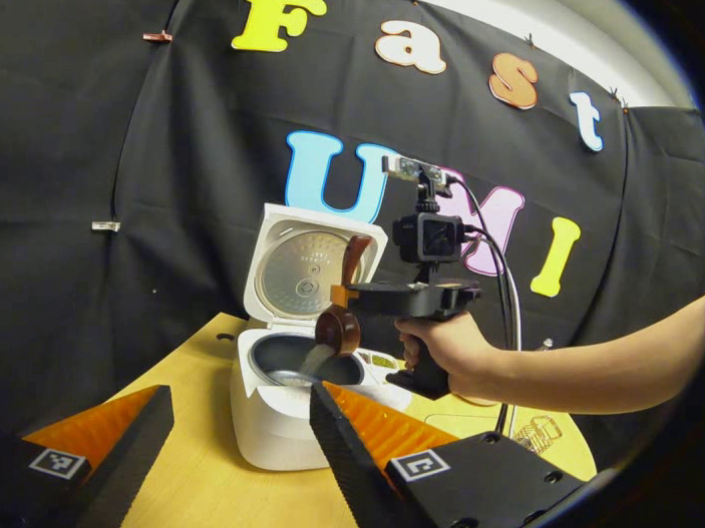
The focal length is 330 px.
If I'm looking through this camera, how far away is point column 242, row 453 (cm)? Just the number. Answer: 38.1
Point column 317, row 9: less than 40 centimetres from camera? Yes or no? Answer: no
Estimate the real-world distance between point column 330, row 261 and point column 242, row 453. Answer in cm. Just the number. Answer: 40.1
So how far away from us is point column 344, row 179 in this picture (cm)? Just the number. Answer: 90.5
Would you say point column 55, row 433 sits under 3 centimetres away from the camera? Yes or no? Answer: no
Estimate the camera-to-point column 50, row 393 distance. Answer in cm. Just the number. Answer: 56.6
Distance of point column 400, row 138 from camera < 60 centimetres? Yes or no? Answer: no
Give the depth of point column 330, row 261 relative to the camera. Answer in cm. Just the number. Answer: 59.2
